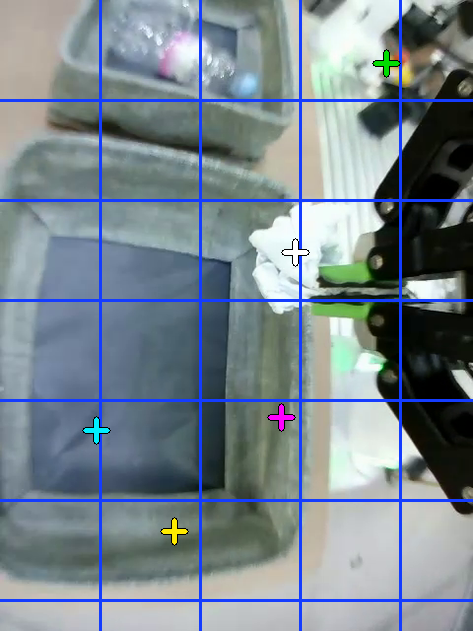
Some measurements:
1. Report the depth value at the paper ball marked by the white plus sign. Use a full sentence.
The distance from the camera to the paper ball marked by the white plus sign is 5.6 inches.
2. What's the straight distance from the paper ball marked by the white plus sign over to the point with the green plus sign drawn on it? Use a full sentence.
The 3D distance between the paper ball marked by the white plus sign and the point with the green plus sign drawn on it comes to 35.0 inches.
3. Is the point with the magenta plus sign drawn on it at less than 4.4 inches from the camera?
no
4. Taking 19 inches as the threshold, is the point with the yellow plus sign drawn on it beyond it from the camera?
no
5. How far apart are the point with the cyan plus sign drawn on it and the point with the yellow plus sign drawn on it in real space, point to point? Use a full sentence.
The distance from the point with the cyan plus sign drawn on it to the point with the yellow plus sign drawn on it is 4.1 inches.
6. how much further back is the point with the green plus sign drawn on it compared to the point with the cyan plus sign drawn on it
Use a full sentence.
The depth of the point with the green plus sign drawn on it exceeds that of the point with the cyan plus sign drawn on it by 17.5 inches.
